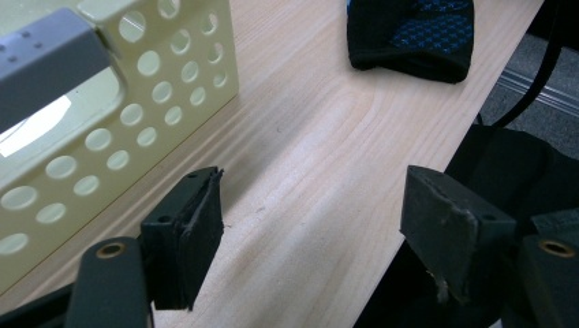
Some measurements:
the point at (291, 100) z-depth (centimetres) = 16.9
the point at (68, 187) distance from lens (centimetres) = 11.0
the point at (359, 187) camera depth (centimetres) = 14.2
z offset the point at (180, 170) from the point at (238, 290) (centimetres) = 2.7
